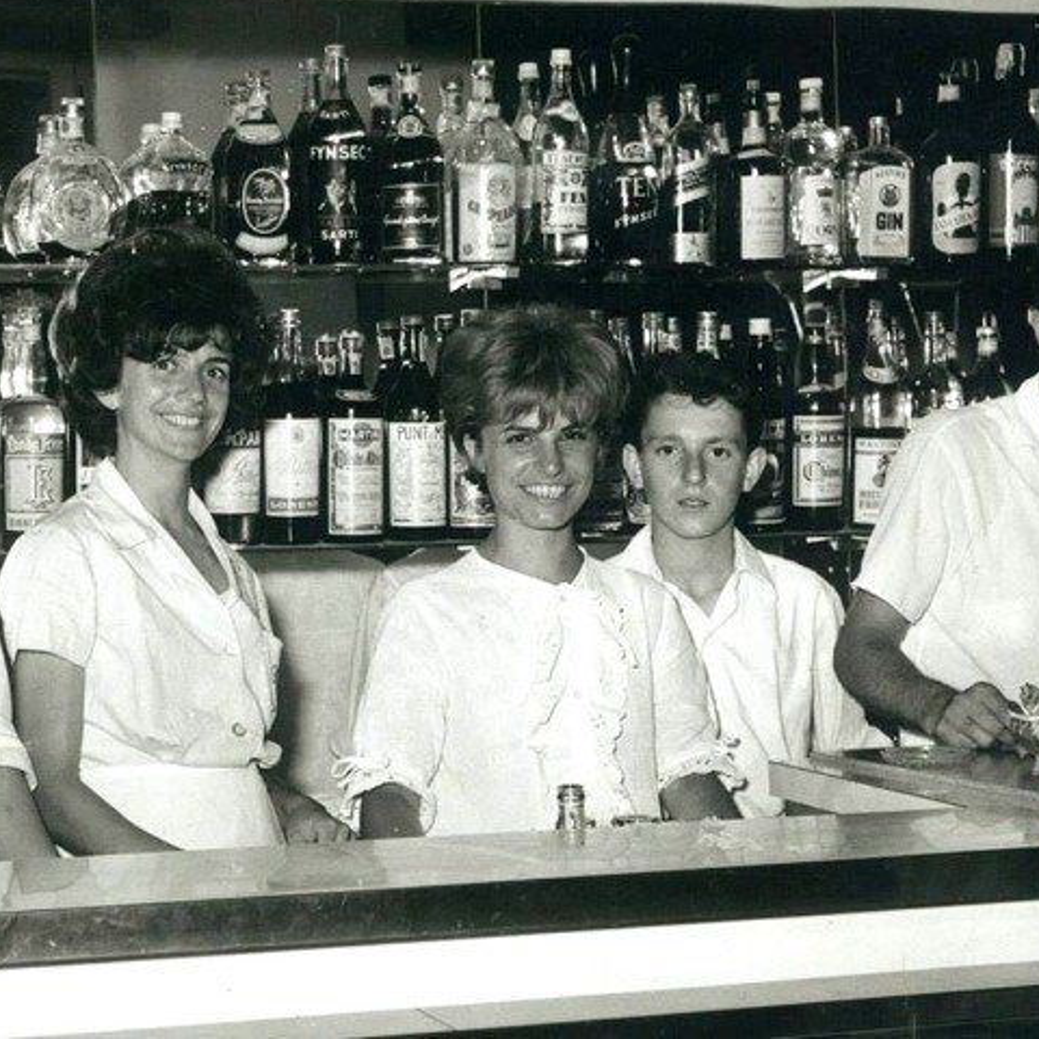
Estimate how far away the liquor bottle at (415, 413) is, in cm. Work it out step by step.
Edge pixels: (412, 317), (419, 536)
True span ≈ 36.1 cm
Span in the image = √((419 - 412)² + (536 - 317)²) = 219 px
Focal length ≈ 2000 px
Depth = focal length × true span / span in the image = 2000 × 36.1 / 219 = 329.7 cm
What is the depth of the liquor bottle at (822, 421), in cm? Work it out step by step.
Edge pixels: (816, 310), (816, 532)
True span ≈ 38.3 cm
Span in the image = 532 - 310 = 222 px
Depth = focal length × true span / span in the image = 2000 × 38.3 / 222 = 345.0 cm
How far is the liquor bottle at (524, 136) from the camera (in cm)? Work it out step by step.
Edge pixels: (530, 60), (519, 256)
True span ≈ 33.9 cm
Span in the image = √((530 - 519)² + (256 - 60)²) = 196 px
Depth = focal length × true span / span in the image = 2000 × 33.9 / 196 = 345.9 cm
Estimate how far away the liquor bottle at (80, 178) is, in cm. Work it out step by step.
Edge pixels: (76, 98), (83, 259)
True span ≈ 25.6 cm
Span in the image = √((83 - 76)² + (259 - 98)²) = 161 px
Depth = focal length × true span / span in the image = 2000 × 25.6 / 161 = 318.0 cm
